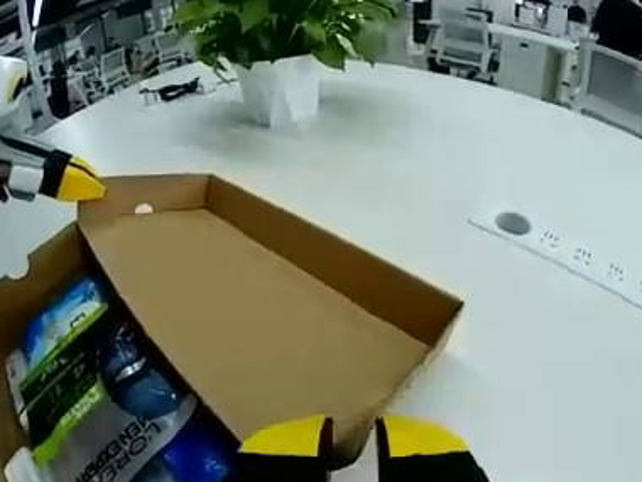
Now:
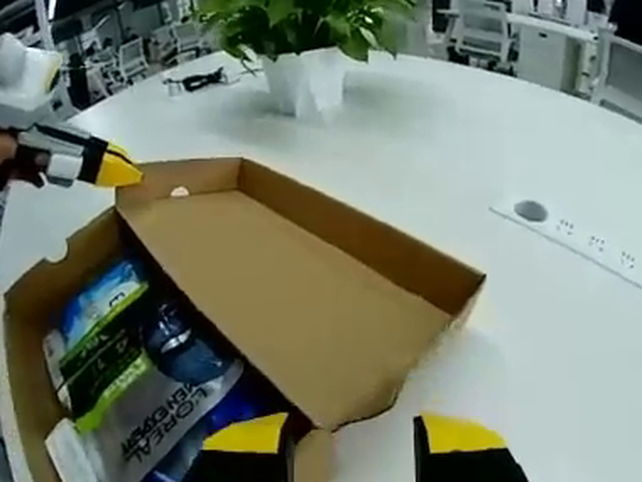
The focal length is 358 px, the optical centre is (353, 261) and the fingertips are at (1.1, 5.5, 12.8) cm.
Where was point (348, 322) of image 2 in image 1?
[313, 350]
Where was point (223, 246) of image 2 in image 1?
[184, 265]
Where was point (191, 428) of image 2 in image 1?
[145, 466]
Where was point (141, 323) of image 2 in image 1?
[98, 348]
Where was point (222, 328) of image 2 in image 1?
[172, 361]
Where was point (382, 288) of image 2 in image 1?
[353, 315]
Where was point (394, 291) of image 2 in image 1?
[365, 319]
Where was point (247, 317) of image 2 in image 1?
[202, 345]
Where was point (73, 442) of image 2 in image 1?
[31, 473]
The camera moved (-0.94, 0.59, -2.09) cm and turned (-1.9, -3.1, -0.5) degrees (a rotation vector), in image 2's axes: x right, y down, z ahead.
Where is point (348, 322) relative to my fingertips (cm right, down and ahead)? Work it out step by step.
In image 1: (313, 350)
Lens distortion: small
Corrected for the turn = (313, 350) rotated by (1.9, 3.1, 0.5) degrees = (332, 337)
Shift in x = 332 - 348 = -16 px
Pixels from centre = 332 - 353 = -21 px
Depth = (focal length · move right - pixels from centre · move ahead) / shift = (358 · (-0.94) - (-21) · (-2.09)) / (-16) = (-336.52 - 43.89) / (-16) = -380.41 / (-16) = 23.8 cm
Right of the camera = (x - centre x) · depth / focal length = (348 - 353) · 23.8 / 358 = -0.3 cm
Down from the camera = (y - centre y) · depth / focal length = (322 - 261) · 23.8 / 358 = 4.1 cm
Offset = (right, down, depth) - fingertips = (-0.3, 4.1, 23.8) - (1.1, 5.5, 12.8) = (-1.4, -1.4, 11.0) cm
Would the fingertips close on that exact spot? no
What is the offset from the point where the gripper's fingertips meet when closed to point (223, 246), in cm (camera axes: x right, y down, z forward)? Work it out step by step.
In image 1: (184, 265)
Lens distortion: too large to triangulate
Depth by eye ≈ 27.9 cm
Right of the camera ≈ -10.6 cm
Down from the camera ≈ -1.3 cm
Offset = (right, down, depth) - fingertips = (-10.6, -1.3, 27.9) - (1.1, 5.5, 12.8) = (-11.7, -6.8, 15.1) cm
Would the fingertips close on that exact spot? no
